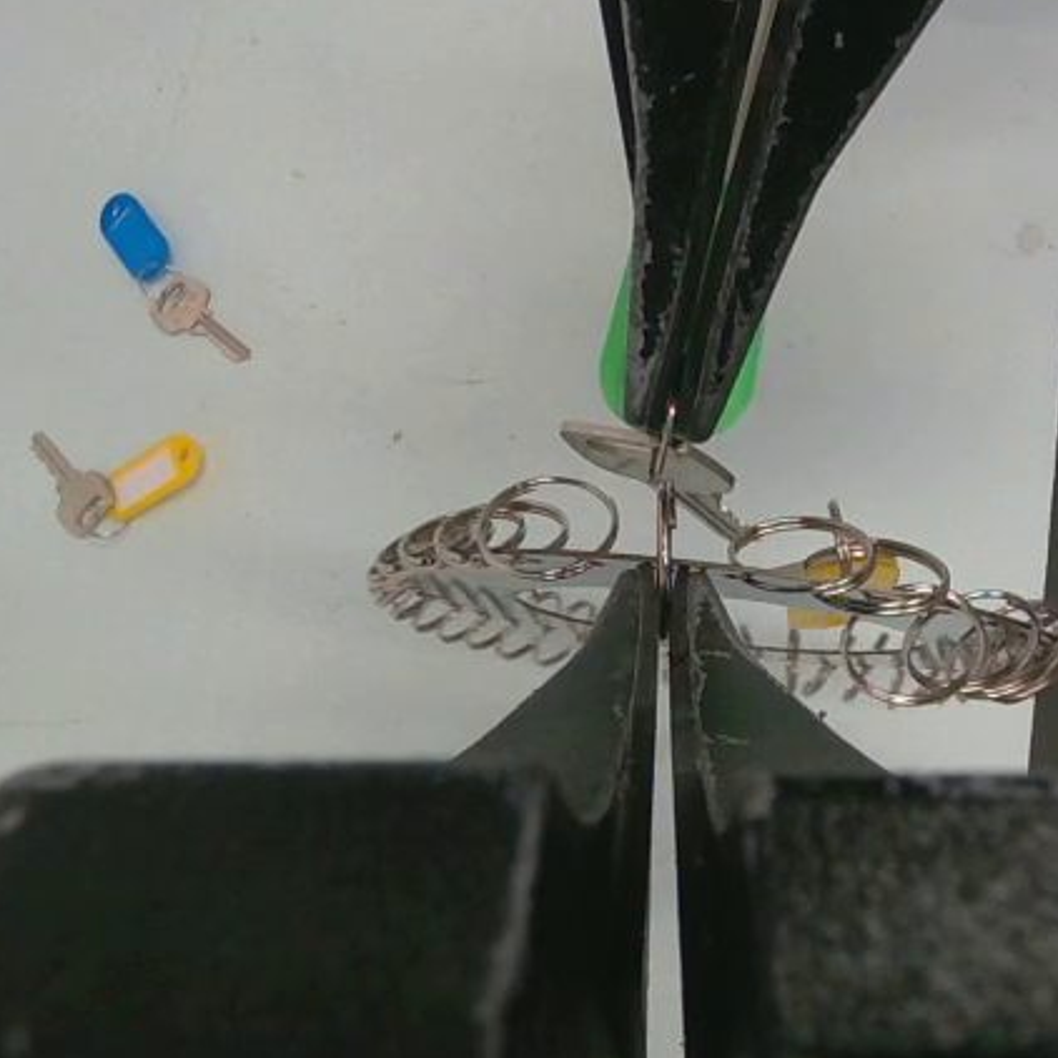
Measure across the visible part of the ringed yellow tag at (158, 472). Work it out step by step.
True size ≈ 4.1 cm
Endpoints: (116, 499), (199, 448)
Size in the image = √((199 − 116)² + (499 − 448)²) = 97 px
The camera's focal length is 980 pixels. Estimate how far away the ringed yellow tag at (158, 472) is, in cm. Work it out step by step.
Depth = focal length × true size / size in the image = 980 × 4.1 / 97 = 41.4 cm
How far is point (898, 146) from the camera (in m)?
0.392
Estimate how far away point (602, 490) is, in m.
0.370
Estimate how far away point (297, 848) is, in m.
0.033
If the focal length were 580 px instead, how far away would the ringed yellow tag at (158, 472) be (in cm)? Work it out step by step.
Depth = focal length × true size / size in the image = 580 × 4.1 / 97 = 24.5 cm
